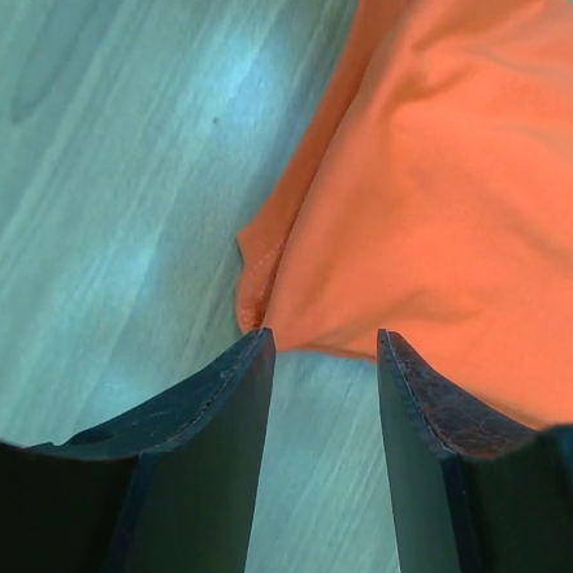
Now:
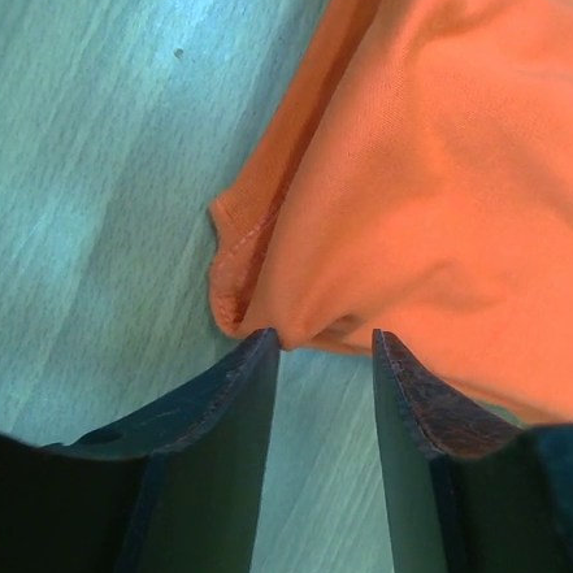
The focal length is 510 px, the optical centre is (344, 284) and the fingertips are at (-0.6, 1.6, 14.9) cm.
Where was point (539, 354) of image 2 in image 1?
[512, 361]
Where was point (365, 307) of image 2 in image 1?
[359, 318]
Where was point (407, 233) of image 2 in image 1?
[390, 256]
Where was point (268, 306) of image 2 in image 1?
[279, 314]
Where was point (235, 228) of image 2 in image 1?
[255, 252]
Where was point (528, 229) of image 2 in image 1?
[497, 253]
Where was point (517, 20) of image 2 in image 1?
[477, 86]
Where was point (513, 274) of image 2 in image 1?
[487, 291]
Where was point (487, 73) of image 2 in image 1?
[451, 129]
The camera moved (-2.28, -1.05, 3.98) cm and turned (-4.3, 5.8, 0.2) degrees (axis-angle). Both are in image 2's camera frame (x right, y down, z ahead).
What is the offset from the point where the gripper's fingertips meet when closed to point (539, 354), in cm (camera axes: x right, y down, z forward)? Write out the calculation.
Match in image 1: (512, 361)
Lens distortion: small
With the camera's turn undone = (512, 361) rotated by (4.3, -5.8, -0.2) degrees = (455, 320)
Shift in x = 455 − 539 = -84 px
Pixels from centre = 455 − 344 = 111 px
Depth = (focal length × move right − pixels from centre × move ahead) / shift = (510 × (-2.28) − 111 × 3.98) / (-84) = (-1162.8 − 441.78) / (-84) = -1604.58 / (-84) = 19.1 cm
Right of the camera = (x − centre x) × depth / focal length = (539 − 344) × 19.1 / 510 = 7.3 cm
Down from the camera = (y − centre y) × depth / focal length = (354 − 284) × 19.1 / 510 = 2.6 cm
From the fingertips = (right, down, depth) − fingertips = (7.3, 2.6, 19.1) − (-0.6, 1.6, 14.9) = (7.9, 1.0, 4.2) cm
Between the fingers? no
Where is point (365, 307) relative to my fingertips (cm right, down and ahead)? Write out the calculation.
Match in image 1: (359, 318)
Lens distortion: small
With the camera's turn undone = (359, 318) rotated by (4.3, -5.8, -0.2) degrees = (307, 280)
Shift in x = 307 − 365 = -58 px
Pixels from centre = 307 − 344 = -37 px
Depth = (focal length × move right − pixels from centre × move ahead) / shift = (510 × (-2.28) − (-37) × 3.98) / (-58) = (-1162.8 − (-147.26)) / (-58) = -1015.54 / (-58) = 17.5 cm
Right of the camera = (x − centre x) × depth / focal length = (365 − 344) × 17.5 / 510 = 0.7 cm
Down from the camera = (y − centre y) × depth / focal length = (307 − 284) × 17.5 / 510 = 0.8 cm
From the fingertips = (right, down, depth) − fingertips = (0.7, 0.8, 17.5) − (-0.6, 1.6, 14.9) = (1.3, -0.8, 2.6) cm
Between the fingers? no
